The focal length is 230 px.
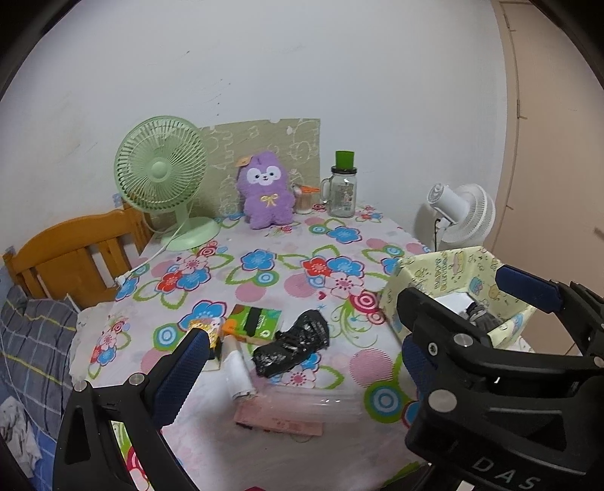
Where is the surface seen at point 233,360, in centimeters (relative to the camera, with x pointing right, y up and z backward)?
(-8.6, -11.8, -25.8)

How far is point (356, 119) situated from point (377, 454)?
0.822 meters

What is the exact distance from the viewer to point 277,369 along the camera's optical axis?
248 mm

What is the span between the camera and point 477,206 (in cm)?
66.5

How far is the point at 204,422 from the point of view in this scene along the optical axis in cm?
20.1

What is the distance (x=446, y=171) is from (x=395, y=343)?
0.892 metres

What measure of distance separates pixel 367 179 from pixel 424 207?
0.329 meters

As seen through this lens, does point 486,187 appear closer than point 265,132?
No

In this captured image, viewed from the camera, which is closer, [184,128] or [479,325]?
[479,325]

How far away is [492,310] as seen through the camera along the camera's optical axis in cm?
29.1

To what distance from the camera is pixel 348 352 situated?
0.943 ft

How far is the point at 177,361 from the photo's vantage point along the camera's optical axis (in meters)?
0.080

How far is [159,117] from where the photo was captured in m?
0.329

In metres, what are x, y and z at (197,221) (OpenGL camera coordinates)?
(-0.308, 0.122, -0.611)

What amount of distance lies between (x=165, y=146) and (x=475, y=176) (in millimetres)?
1267

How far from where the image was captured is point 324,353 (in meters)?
0.289

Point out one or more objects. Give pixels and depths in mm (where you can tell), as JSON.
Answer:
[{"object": "black cloth", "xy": [293, 348], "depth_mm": 267}, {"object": "grey checked pillow", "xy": [34, 340]}]
